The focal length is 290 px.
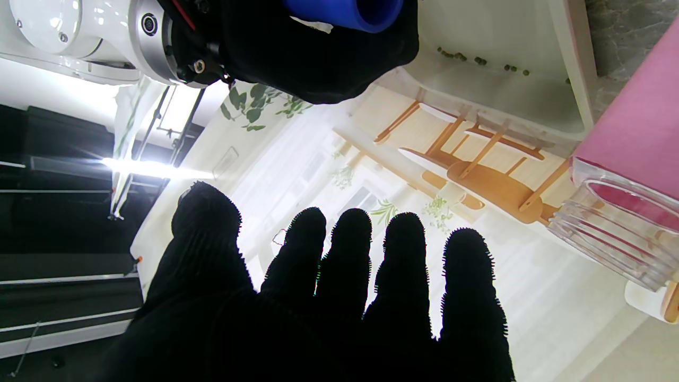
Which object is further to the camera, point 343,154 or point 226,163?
point 226,163

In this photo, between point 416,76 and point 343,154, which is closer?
point 416,76

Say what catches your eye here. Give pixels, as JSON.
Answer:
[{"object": "clear container", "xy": [615, 234]}]

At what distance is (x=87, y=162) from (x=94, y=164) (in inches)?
2.39

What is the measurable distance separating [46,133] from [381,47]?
3587mm

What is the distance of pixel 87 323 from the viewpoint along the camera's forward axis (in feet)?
7.830

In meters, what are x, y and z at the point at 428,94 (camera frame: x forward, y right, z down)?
(0.597, 0.200, -0.208)

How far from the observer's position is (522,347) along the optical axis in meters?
0.379

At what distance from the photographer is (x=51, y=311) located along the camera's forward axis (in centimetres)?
225.6

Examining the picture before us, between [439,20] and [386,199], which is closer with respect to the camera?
[439,20]

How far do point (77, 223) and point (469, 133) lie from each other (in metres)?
3.518

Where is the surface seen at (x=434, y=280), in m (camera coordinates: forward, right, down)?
(0.478, 0.169, 0.141)

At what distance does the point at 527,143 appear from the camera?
0.496 meters

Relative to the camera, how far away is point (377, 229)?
60.4 centimetres

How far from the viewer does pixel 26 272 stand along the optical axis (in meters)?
2.305

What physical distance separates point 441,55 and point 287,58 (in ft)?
0.870

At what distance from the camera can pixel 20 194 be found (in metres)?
2.451

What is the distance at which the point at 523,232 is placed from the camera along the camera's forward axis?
1.451 ft
